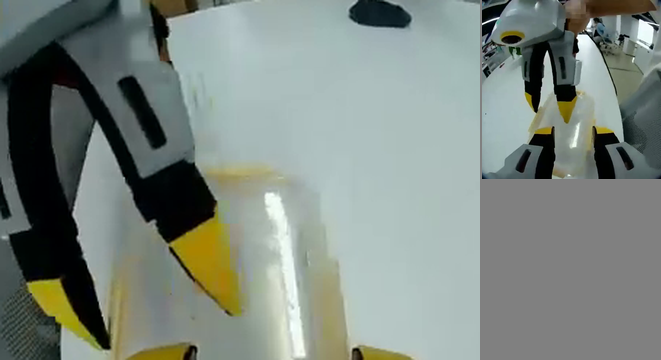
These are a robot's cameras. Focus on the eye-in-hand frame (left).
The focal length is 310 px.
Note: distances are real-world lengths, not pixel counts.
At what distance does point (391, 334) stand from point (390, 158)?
156mm

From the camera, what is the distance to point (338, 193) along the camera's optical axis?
0.243m

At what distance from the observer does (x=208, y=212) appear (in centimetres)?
10.8

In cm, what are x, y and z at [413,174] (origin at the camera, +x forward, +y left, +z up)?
(24.1, -15.3, 0.6)

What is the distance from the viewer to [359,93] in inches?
12.27

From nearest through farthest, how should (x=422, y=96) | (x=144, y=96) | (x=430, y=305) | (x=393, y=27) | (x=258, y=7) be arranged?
(x=144, y=96), (x=430, y=305), (x=422, y=96), (x=393, y=27), (x=258, y=7)

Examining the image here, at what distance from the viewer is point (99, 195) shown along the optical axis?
0.938ft

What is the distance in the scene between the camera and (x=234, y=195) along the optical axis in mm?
258

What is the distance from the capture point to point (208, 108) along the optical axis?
0.332 meters

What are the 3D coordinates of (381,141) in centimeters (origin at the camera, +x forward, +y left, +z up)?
(26.8, -13.4, 3.8)

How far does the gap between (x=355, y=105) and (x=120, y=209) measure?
0.850 ft

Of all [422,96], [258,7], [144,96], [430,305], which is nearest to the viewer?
[144,96]

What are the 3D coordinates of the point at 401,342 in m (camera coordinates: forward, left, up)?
(0.165, -0.107, -0.109)

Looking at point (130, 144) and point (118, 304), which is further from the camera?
point (118, 304)

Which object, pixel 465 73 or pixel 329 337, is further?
pixel 465 73

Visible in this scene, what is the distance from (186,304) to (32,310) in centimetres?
16.2

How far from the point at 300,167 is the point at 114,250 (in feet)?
0.585

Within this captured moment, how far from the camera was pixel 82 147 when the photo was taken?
35.2cm

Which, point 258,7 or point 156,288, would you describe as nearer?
point 156,288

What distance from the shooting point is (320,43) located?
0.386 meters

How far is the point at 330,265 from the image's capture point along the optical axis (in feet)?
0.686

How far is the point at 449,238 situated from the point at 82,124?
425 mm

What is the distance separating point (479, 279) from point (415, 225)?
0.236ft
